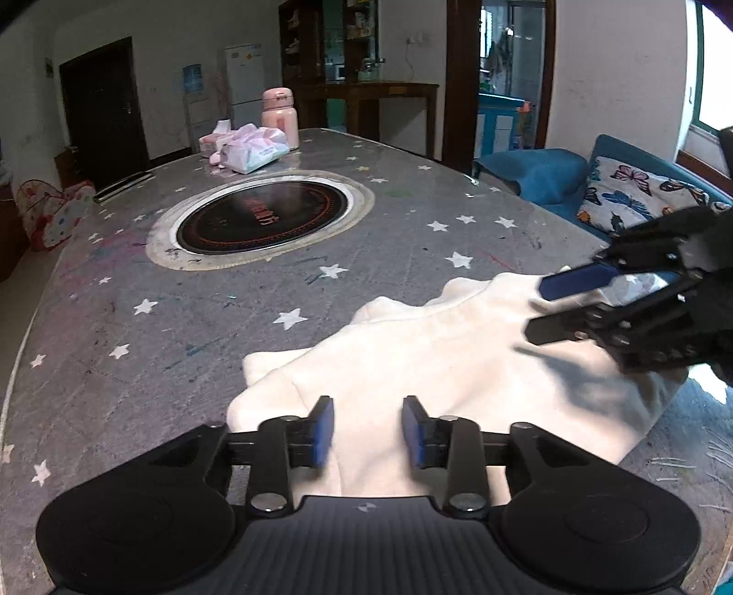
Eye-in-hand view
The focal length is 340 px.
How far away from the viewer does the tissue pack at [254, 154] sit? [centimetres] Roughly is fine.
56 cm
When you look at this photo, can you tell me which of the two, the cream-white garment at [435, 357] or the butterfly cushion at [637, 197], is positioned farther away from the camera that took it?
The butterfly cushion
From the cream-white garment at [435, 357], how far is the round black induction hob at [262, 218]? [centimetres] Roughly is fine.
32 cm
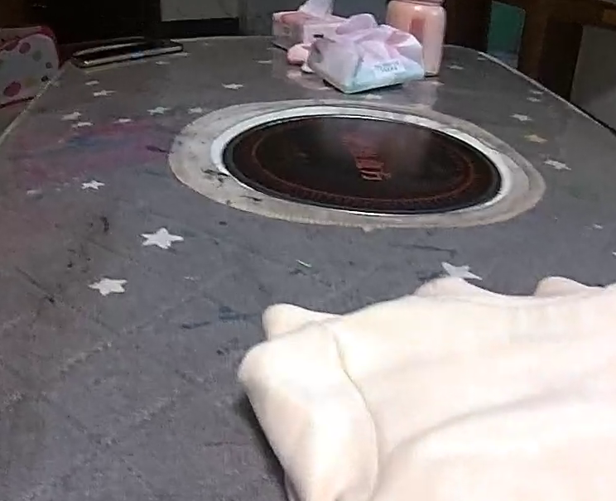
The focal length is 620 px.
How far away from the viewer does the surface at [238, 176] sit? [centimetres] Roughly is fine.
48 cm
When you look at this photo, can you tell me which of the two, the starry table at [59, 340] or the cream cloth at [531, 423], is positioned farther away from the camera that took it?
The starry table
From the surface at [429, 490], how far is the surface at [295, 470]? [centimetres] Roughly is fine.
5 cm
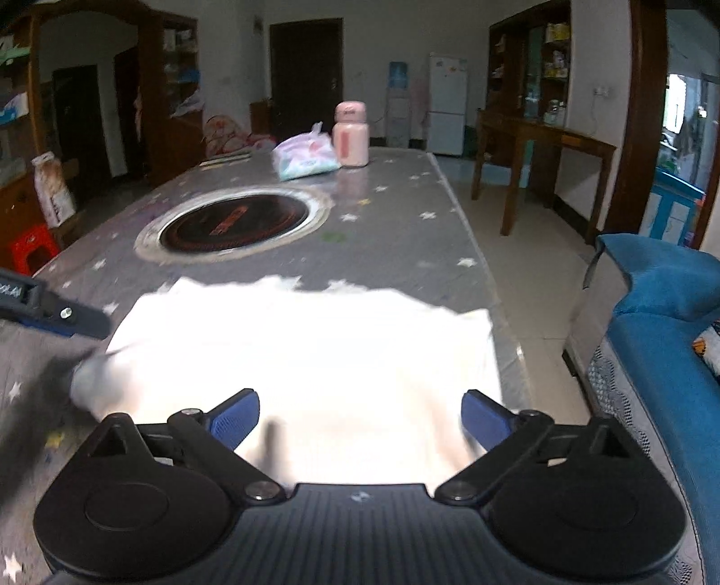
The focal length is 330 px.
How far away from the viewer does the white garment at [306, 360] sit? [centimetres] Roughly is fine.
21 cm
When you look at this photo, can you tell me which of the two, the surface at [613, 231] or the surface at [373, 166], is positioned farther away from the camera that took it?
The surface at [613, 231]
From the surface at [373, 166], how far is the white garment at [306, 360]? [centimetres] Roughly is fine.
63 cm
